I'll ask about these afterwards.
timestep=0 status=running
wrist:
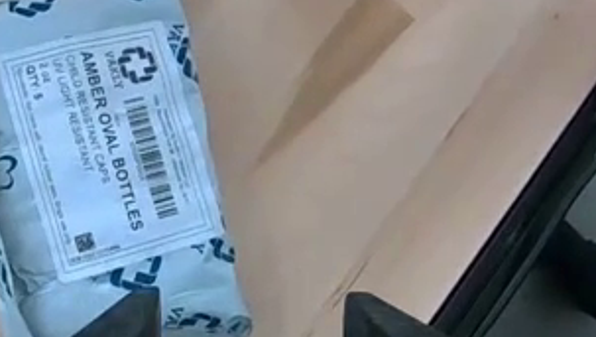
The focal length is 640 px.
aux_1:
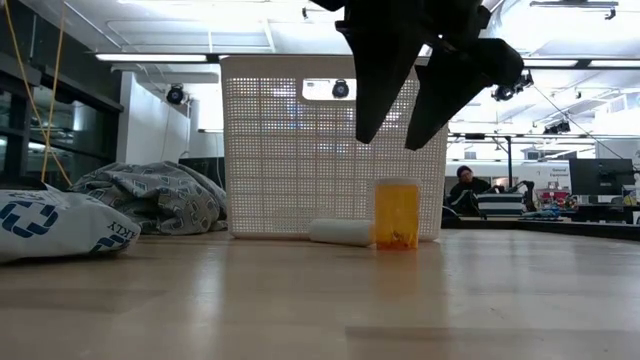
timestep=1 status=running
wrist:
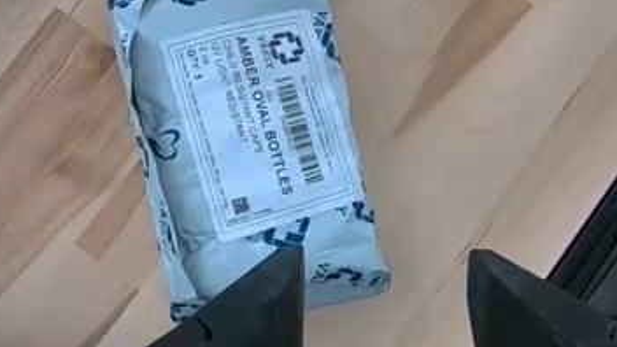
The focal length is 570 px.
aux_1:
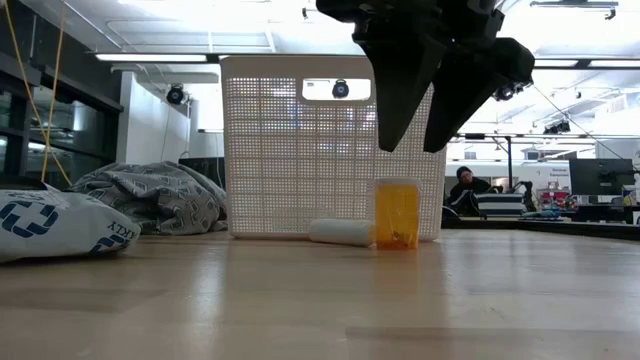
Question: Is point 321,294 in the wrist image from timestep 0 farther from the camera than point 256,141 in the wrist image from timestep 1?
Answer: yes

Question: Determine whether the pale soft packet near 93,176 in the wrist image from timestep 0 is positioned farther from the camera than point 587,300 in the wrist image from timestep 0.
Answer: no

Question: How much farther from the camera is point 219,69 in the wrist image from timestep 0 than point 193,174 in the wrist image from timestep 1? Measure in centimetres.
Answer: 5.4

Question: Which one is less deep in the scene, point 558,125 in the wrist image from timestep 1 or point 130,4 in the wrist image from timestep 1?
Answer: point 130,4 in the wrist image from timestep 1

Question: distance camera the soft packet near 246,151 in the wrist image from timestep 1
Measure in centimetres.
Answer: 27.9

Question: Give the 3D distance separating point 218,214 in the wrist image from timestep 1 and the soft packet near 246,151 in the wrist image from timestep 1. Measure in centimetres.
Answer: 3.3

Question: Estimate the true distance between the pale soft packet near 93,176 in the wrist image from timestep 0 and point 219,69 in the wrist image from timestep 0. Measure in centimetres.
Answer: 9.5

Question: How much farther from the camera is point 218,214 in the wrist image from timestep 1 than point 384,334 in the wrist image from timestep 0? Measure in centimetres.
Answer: 18.4

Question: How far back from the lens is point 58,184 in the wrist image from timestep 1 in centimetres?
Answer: 31.9

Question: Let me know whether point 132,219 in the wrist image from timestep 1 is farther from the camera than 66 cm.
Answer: no

